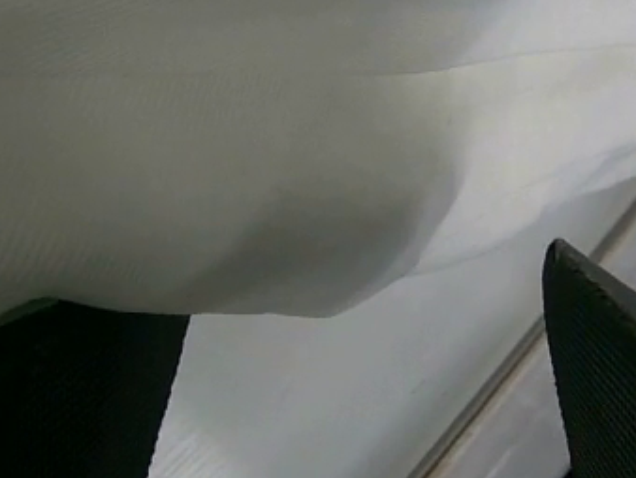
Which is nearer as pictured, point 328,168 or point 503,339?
point 328,168

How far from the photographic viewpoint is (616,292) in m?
0.11

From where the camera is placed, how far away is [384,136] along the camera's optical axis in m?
0.16

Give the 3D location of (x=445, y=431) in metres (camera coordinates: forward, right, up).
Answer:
(0.390, 0.067, -0.100)

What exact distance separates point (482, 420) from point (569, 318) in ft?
0.99

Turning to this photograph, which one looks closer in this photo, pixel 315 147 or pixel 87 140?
pixel 87 140

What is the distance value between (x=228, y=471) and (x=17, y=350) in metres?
0.14

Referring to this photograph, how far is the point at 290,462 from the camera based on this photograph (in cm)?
25.4

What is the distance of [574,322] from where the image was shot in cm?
11.7

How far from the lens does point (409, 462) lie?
1.211ft

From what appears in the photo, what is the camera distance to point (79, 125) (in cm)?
11.5

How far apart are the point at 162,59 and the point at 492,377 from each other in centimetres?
32.3

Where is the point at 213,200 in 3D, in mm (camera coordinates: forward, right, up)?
(140, -19, 7)

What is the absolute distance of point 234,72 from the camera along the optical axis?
0.13 metres

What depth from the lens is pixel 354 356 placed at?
0.24 m

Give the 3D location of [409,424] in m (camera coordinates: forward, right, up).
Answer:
(0.333, 0.041, -0.081)

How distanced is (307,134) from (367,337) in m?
0.11

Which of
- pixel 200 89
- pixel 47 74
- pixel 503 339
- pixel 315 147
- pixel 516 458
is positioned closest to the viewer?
pixel 47 74

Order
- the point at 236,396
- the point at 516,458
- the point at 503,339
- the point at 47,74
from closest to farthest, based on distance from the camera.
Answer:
the point at 47,74 < the point at 236,396 < the point at 503,339 < the point at 516,458

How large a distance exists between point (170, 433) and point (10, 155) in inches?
3.81

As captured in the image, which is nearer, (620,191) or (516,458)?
(620,191)

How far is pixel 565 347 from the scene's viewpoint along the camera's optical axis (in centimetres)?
12.3

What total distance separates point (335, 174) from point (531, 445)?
49.9cm
